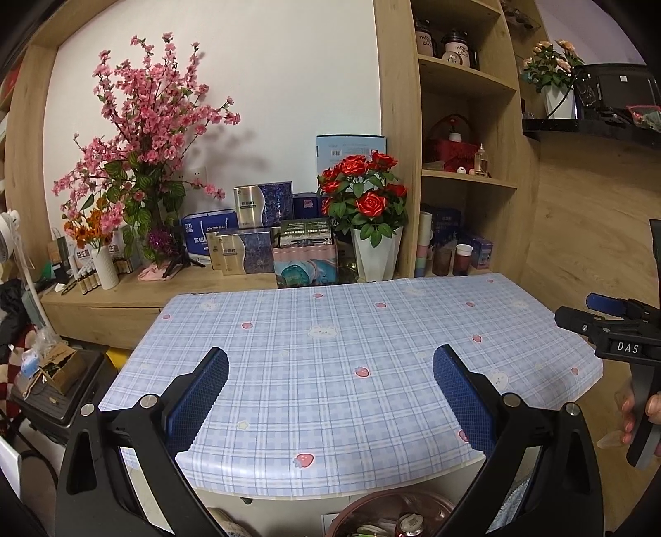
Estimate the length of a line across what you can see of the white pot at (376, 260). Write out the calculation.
Physical span ≈ 13.7 cm
Edge pixels: (356, 255), (398, 253)
Apparent span = √((398 - 356)² + (255 - 253)²) = 42 px
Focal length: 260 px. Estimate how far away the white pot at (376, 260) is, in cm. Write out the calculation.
Depth = focal length × physical span / apparent span = 260 × 13.7 / 42 = 84.8 cm
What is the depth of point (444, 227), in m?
1.030
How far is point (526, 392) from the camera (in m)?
0.347
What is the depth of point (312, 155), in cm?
96.5
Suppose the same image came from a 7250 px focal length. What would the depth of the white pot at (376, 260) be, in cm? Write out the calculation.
Depth = focal length × physical span / apparent span = 7250 × 13.7 / 42 = 2364.9 cm
